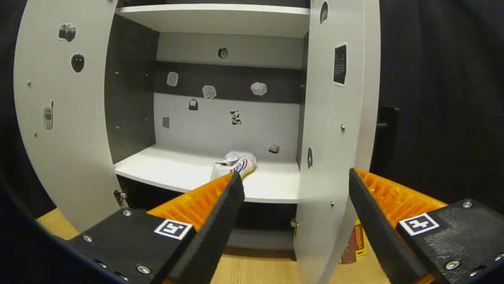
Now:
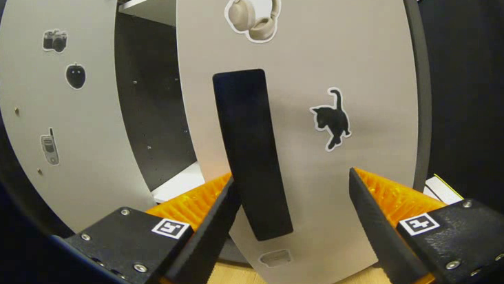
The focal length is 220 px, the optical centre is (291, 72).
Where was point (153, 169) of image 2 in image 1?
[117, 146]
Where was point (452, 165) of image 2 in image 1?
hidden
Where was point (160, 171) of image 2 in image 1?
[122, 149]
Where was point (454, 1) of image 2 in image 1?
[400, 44]
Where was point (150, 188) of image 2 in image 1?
[113, 162]
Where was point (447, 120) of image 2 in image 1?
hidden
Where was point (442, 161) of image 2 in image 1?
hidden
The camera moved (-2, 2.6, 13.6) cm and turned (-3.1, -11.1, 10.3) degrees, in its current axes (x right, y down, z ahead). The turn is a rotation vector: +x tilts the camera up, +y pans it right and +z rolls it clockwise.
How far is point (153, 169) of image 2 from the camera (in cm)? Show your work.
Match in image 1: (117, 146)
Lens distortion: too large to triangulate
Depth by eye: about 37.7 cm
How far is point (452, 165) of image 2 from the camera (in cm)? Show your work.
Match in image 1: hidden, so can't triangulate
Depth by eye: about 60.7 cm
